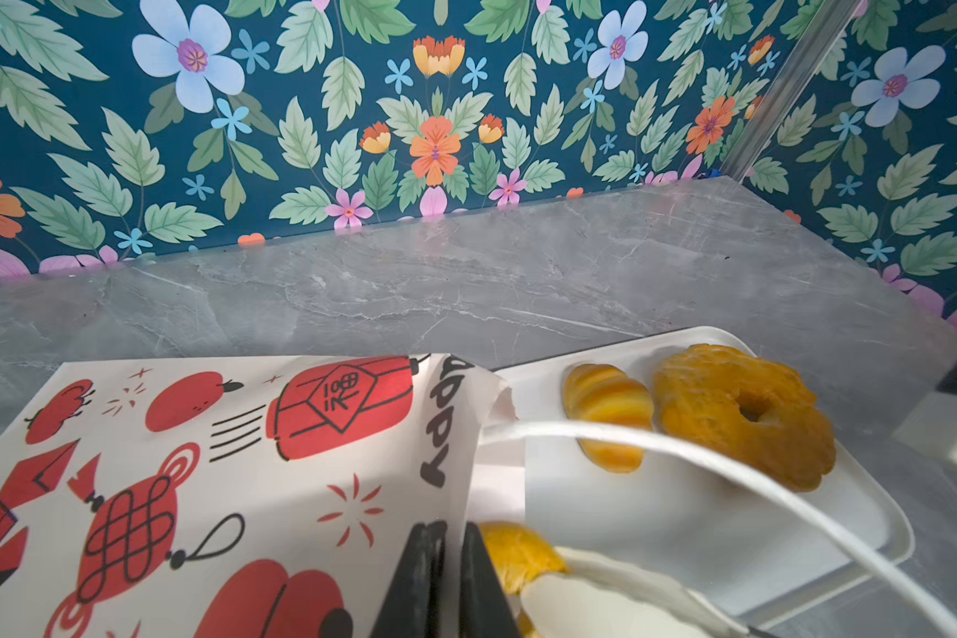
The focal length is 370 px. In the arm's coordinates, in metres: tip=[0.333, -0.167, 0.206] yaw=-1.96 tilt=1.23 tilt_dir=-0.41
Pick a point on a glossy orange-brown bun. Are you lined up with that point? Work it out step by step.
Glossy orange-brown bun: pixel (733, 403)
Going straight down, the gripper lands at: (443, 548)
Gap right in the image ≈ 0.256 m
Gap up in the image ≈ 0.147 m
Image right, in the arm's axes = (cos(yaw), sin(yaw)) = (cos(-1.96), sin(-1.96)) = (-0.379, -0.925)
Image up, in the arm's axes = (-sin(yaw), cos(yaw)) = (0.925, -0.379)
Move = gap right × image right + gap up × image up = 0.256 × (-0.379, -0.925) + 0.147 × (0.925, -0.379) = (0.039, -0.293) m
Target = tip + move = (0.333, -0.167) + (0.039, -0.293) = (0.372, -0.460) m
Distance to move = √(0.039² + (-0.293)²) = 0.296 m
Lined up (within 0.02 m)? 0.296 ≥ 0.02, so no
